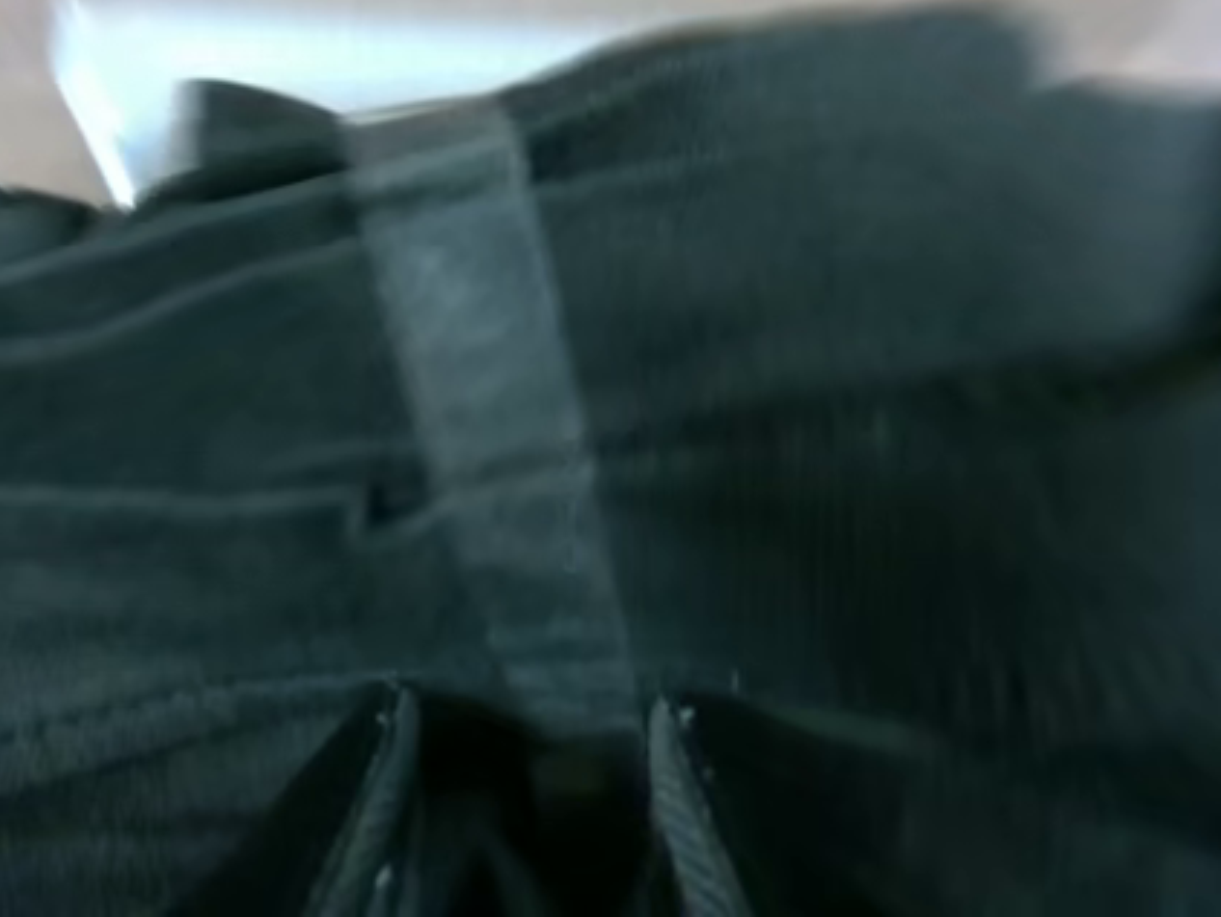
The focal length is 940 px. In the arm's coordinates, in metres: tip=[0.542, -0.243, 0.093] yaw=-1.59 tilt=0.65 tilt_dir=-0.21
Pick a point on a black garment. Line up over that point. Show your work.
Black garment: at (704, 484)
Going straight down, the gripper lands at: (477, 659)
Error right in the picture: about 0.045 m
Error up in the picture: about 0.034 m
Picture right, in the arm's axes = (cos(yaw), sin(yaw)) = (cos(-1.59), sin(-1.59)) = (-0.019, -1.000)
Picture up, in the arm's axes = (-sin(yaw), cos(yaw)) = (1.000, -0.019)
Move = error right * picture right + error up * picture up = 0.045 * (-0.019, -1.000) + 0.034 * (1.000, -0.019) = (0.033, -0.046) m
New position = tip + move = (0.542, -0.243) + (0.033, -0.046) = (0.575, -0.289) m
Distance to move = sqrt(0.033^2 + (-0.046)^2) = 0.057 m
Already lined up (within 0.02 m)? 0.057 >= 0.02, so no
